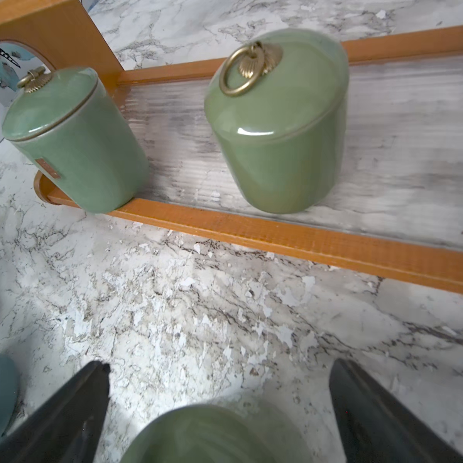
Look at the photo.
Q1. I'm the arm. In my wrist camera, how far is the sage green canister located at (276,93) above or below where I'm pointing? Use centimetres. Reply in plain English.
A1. In the gripper's frame, the sage green canister located at (276,93) sits relative to its pointing line, up or down, at 8.7 cm up.

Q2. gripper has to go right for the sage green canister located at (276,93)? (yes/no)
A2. yes

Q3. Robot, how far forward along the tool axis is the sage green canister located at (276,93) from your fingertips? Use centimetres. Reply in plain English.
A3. Ignoring sideways offset, the sage green canister located at (276,93) is ahead of the fingertips along the approach axis by 6.8 cm.

